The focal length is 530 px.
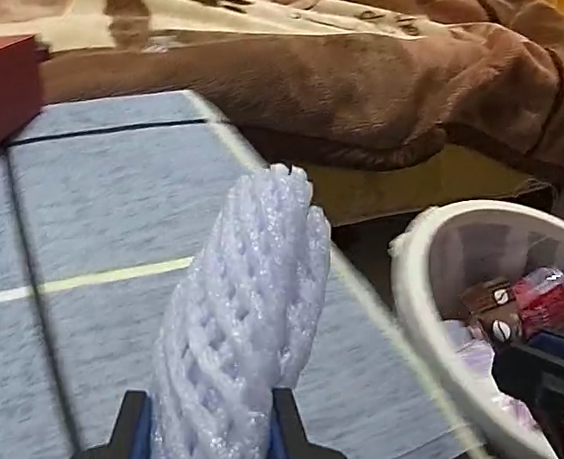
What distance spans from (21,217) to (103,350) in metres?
0.112

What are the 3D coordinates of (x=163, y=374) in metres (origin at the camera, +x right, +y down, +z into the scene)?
(-0.026, 0.032, 0.114)

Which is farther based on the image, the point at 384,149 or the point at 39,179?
the point at 384,149

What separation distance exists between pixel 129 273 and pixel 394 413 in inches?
5.78

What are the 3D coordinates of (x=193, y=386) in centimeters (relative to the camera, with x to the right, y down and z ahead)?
(-1.9, 3.4, 11.0)

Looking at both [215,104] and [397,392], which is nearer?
[397,392]

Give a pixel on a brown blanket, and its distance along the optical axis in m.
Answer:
(212, 19), 0.822 m

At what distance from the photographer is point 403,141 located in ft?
2.530

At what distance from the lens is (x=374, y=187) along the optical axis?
0.792 m

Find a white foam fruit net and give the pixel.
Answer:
(242, 339)

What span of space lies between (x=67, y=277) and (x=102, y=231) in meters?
0.041

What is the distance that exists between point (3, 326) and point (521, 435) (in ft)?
0.819

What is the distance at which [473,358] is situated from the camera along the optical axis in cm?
28.4

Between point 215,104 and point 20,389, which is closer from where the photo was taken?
point 20,389

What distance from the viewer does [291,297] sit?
0.443 ft

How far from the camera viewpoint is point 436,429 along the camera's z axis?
0.728 ft

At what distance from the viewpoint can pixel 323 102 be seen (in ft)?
2.280

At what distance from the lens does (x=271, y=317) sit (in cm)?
12.5

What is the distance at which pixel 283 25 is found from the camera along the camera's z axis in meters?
0.865
